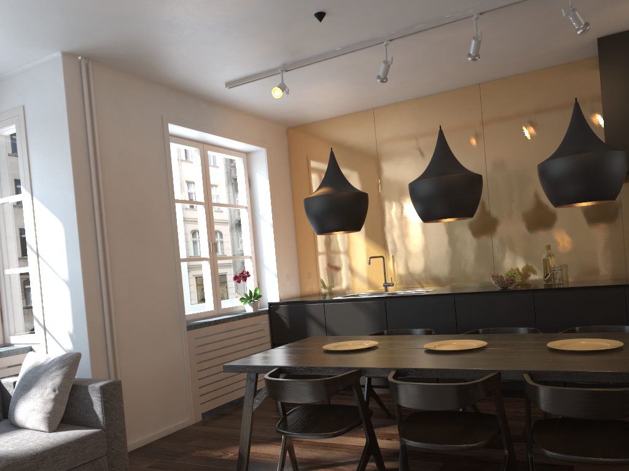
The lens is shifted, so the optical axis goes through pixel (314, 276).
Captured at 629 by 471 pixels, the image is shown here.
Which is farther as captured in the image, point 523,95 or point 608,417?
point 523,95

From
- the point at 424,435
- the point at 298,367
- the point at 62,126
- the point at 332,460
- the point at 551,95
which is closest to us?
the point at 424,435

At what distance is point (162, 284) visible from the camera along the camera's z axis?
14.1 feet

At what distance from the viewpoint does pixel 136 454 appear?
383 cm

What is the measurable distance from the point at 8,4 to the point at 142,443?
9.66 ft

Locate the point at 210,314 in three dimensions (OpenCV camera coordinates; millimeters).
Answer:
(-979, 360, 5137)

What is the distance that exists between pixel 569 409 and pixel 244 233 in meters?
26.5

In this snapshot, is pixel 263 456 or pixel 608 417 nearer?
pixel 608 417

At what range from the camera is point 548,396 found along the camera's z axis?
211 centimetres

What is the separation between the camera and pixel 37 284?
12.8 feet

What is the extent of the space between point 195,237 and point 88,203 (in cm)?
4674

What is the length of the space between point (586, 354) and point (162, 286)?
3.04 metres

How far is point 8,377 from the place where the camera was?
3582 mm

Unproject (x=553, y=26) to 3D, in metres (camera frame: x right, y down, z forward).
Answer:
(1.72, -1.80, 3.91)

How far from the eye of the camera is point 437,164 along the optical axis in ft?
9.88

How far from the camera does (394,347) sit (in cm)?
331

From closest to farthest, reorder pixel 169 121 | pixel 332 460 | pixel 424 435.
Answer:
pixel 424 435 → pixel 332 460 → pixel 169 121

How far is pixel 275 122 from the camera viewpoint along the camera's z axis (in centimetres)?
582

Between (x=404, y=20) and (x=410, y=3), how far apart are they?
0.77ft

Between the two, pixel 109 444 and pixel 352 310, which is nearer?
pixel 109 444

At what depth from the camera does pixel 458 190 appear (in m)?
2.90

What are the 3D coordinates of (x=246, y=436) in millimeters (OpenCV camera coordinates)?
(-403, 943, 3196)

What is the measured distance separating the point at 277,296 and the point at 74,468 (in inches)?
122
